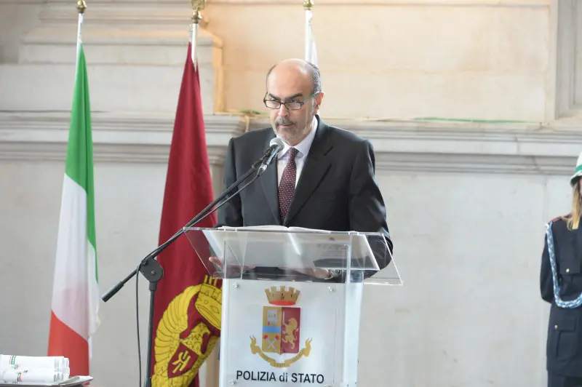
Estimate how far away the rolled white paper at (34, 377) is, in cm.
518.2
